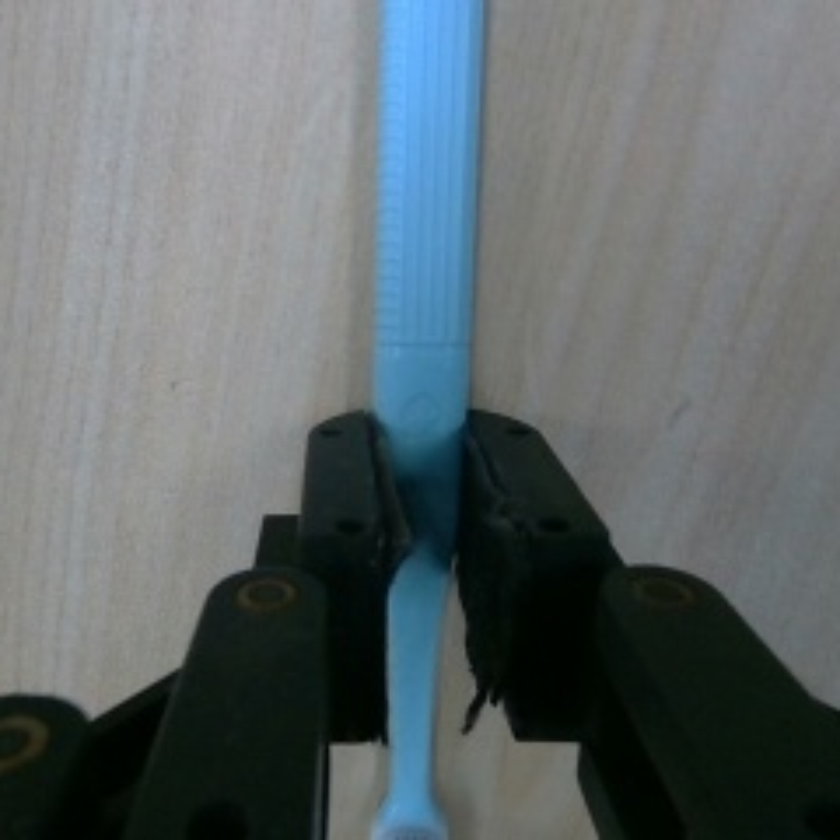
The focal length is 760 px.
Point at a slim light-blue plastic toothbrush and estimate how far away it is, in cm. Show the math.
Position in the image: (425, 264)
Edges: (376, 418), (464, 421)
Size in the image = √((464 - 376)² + (421 - 418)²) = 88 px
Actual size ≈ 1.0 cm
Depth = focal length · actual size / size in the image = 760 · 1.0 / 88 = 8.6 cm
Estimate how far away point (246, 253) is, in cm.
10.6
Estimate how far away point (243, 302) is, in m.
0.107
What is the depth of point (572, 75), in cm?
9.8
